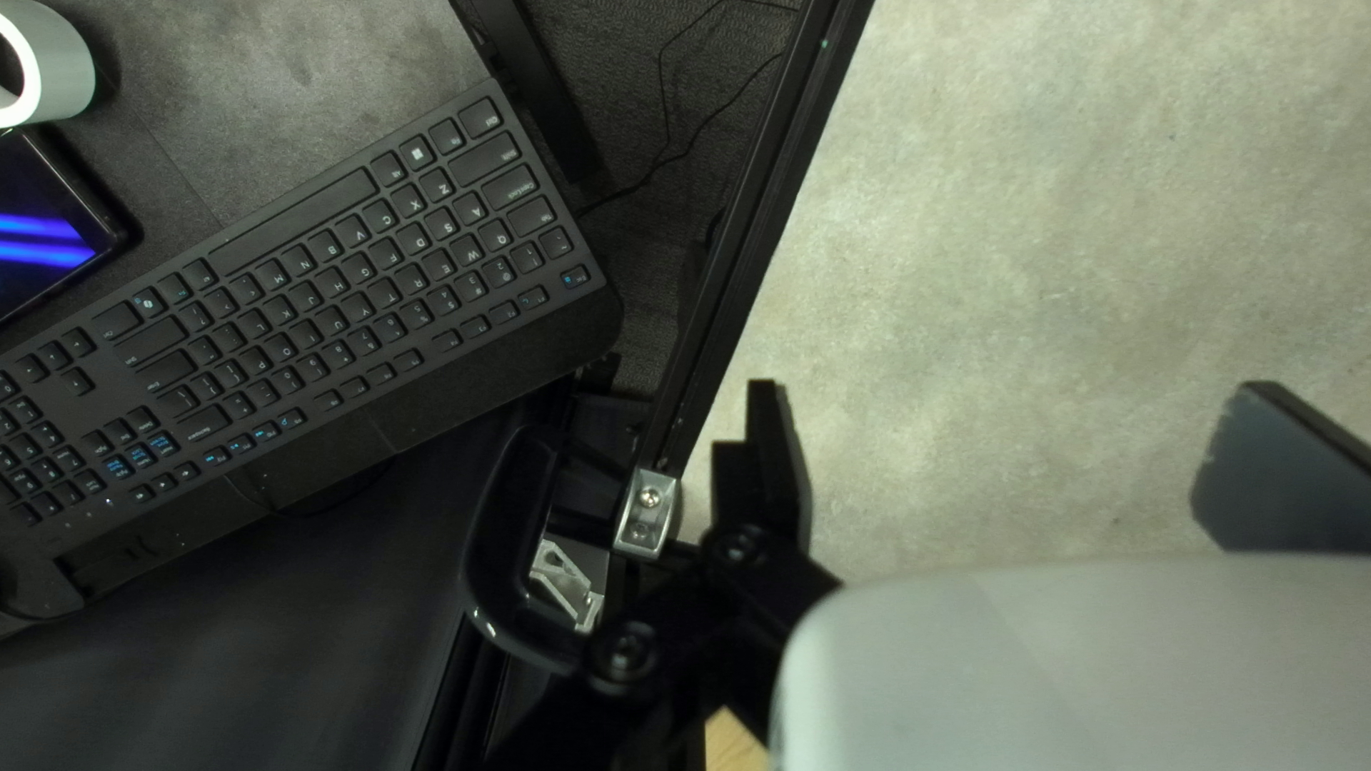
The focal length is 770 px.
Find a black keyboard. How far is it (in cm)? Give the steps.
Pixel: (416, 253)
Edge pixels: (218, 234), (321, 425)
Span in the image = √((321 - 218)² + (425 - 234)²) = 217 px
Actual span ≈ 12.6 cm
Distance from the camera = focal length · actual span / span in the image = 770 · 12.6 / 217 = 44.7 cm
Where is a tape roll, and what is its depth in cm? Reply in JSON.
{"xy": [50, 43], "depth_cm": 38.7}
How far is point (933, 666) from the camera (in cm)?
7.1
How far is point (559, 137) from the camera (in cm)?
110.8
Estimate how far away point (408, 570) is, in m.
0.813
